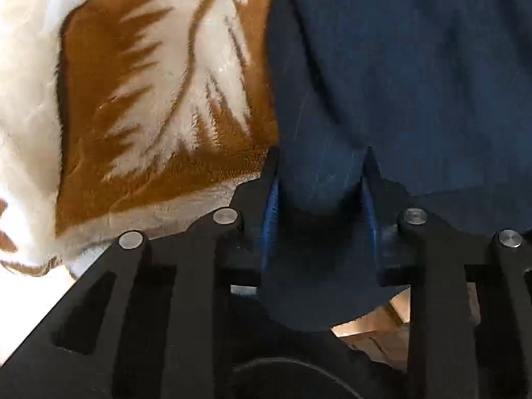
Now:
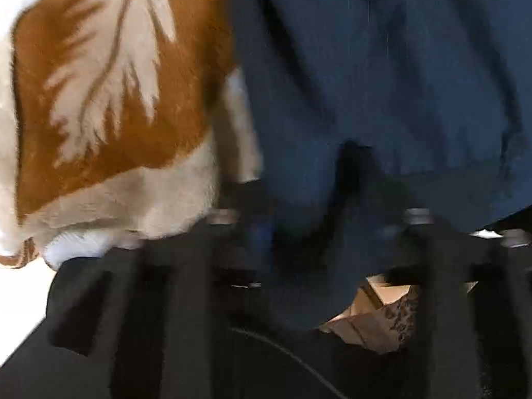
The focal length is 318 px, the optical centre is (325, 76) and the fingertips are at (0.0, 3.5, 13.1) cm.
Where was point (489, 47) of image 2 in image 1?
out of view
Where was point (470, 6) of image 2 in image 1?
[518, 22]
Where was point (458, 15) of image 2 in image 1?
[507, 31]
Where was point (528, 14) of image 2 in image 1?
out of view
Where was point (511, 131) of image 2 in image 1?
out of view
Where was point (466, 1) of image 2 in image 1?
[515, 17]
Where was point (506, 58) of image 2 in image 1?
out of view
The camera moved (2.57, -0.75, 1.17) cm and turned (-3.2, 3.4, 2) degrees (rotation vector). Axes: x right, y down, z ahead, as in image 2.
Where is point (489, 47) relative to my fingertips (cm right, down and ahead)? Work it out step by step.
Same point in image 1: out of view, so can't triangulate
Depth ≈ 13.9 cm
Right of the camera ≈ 7.9 cm
Down from the camera ≈ -1.4 cm
Offset = (right, down, depth) − fingertips = (7.9, -1.4, 13.9) − (0.0, 3.5, 13.1) = (7.9, -4.9, 0.8) cm
If I closed now, would that point be between the fingertips? no
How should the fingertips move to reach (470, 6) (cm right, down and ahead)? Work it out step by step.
Same point in image 1: (518, 22)
Lens distortion: too large to triangulate
Depth ≈ 13.9 cm
Right of the camera ≈ 7.0 cm
Down from the camera ≈ -3.4 cm
Offset = (right, down, depth) − fingertips = (7.0, -3.4, 13.9) − (0.0, 3.5, 13.1) = (7.0, -6.9, 0.8) cm
If I closed now, would that point be between the fingertips? no
